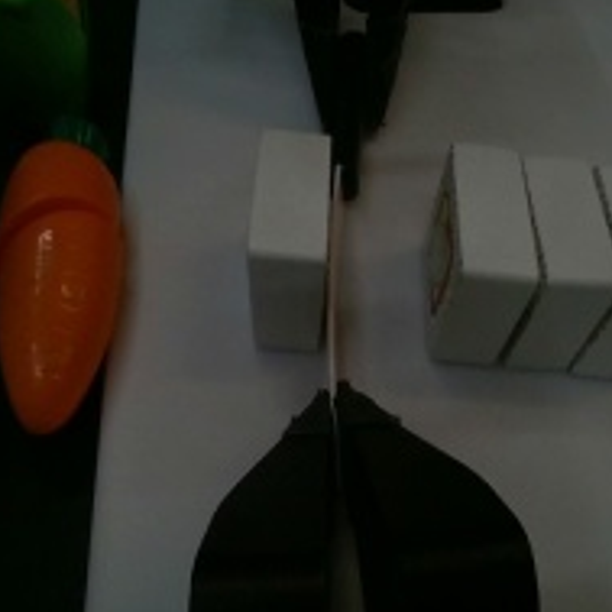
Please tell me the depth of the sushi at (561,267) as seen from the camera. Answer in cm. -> 13.6 centimetres
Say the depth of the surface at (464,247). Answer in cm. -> 13.8 centimetres
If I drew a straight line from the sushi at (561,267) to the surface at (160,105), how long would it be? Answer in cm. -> 15.6 centimetres
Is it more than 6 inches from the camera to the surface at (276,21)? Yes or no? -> yes
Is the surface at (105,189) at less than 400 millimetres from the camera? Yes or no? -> yes
